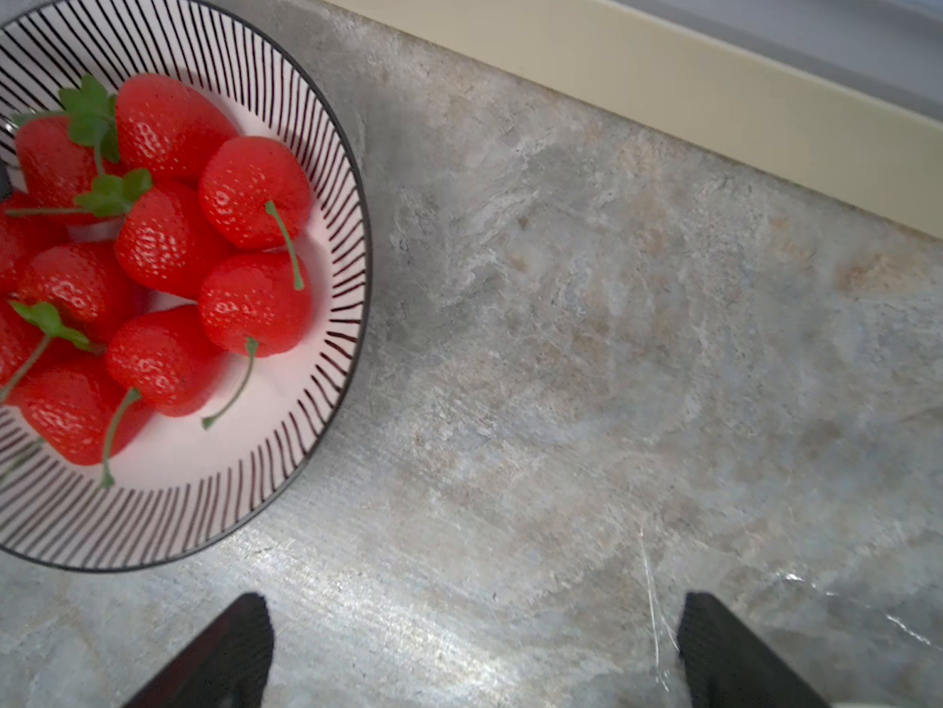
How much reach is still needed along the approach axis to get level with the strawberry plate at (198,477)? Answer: about 9.4 centimetres
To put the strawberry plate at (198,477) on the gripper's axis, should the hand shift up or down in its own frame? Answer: down
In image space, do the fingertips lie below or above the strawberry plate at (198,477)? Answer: below
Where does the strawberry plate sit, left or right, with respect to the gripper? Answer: left
